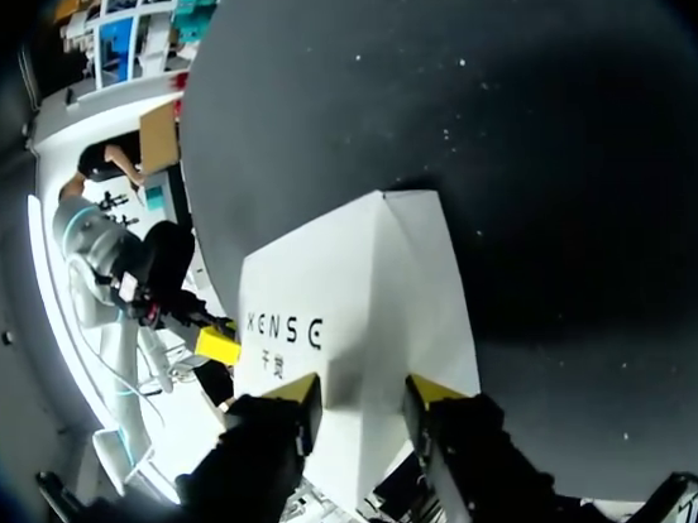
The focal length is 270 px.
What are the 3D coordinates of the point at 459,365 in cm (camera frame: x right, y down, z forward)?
(5.7, 5.4, 12.1)

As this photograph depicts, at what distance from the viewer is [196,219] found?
0.638 meters

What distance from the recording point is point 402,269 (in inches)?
4.15

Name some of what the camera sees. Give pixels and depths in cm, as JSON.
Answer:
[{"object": "panel", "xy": [355, 292], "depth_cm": 10.4}]

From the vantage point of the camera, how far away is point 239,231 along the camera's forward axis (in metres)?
0.371

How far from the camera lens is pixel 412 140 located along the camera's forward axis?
0.420 feet

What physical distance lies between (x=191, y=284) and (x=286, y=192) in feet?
10.368

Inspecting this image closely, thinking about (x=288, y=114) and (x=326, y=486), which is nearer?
(x=326, y=486)

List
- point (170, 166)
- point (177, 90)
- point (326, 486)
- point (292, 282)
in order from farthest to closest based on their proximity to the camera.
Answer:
point (177, 90) → point (170, 166) → point (292, 282) → point (326, 486)

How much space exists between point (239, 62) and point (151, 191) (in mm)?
1985

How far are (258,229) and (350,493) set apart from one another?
11.45 inches

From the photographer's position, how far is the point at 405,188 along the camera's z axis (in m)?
0.143

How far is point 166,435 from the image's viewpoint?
2.151 metres

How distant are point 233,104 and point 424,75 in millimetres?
277

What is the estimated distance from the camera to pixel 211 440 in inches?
98.71

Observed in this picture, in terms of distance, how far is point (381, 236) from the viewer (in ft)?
0.340

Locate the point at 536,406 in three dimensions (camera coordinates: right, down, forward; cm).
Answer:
(11.2, 8.5, 11.1)
